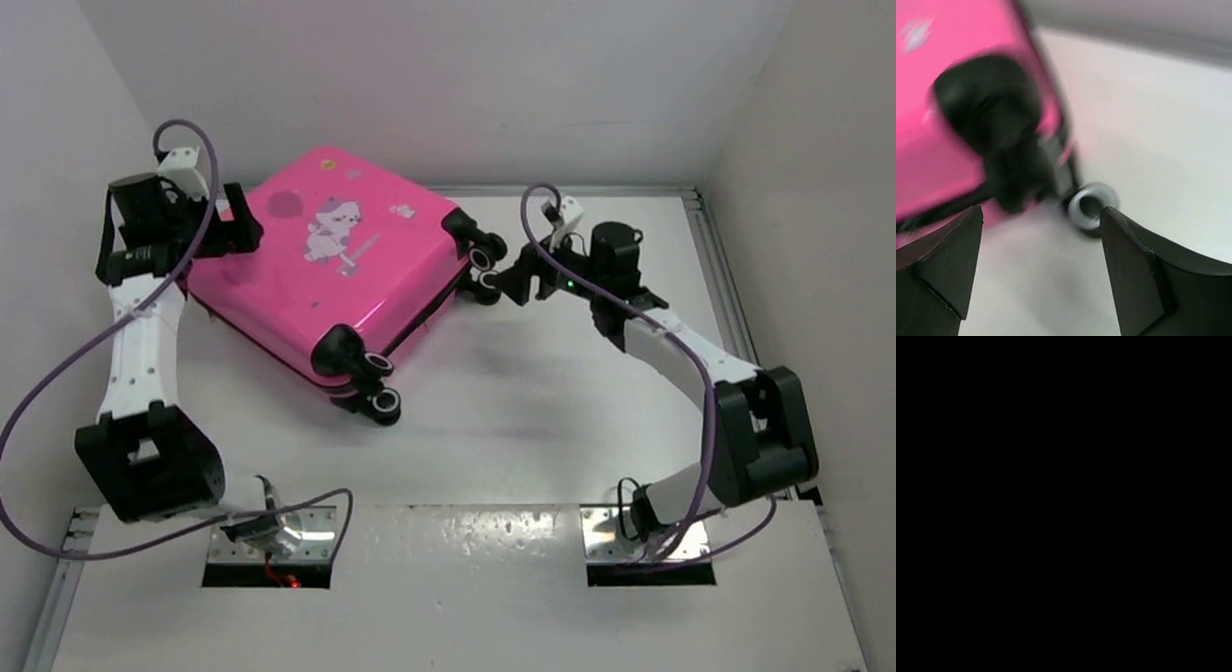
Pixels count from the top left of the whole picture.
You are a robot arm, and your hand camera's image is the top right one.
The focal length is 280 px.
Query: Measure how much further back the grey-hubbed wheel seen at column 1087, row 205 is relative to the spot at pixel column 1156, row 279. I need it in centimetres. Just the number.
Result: 23.0
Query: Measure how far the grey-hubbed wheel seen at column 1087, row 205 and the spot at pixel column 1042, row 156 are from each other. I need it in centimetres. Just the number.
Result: 10.7
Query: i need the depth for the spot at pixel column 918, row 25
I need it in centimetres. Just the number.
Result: 24.5
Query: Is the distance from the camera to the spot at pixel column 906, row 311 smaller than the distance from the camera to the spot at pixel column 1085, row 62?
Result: yes
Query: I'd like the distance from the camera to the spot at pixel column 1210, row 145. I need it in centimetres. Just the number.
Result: 34.6
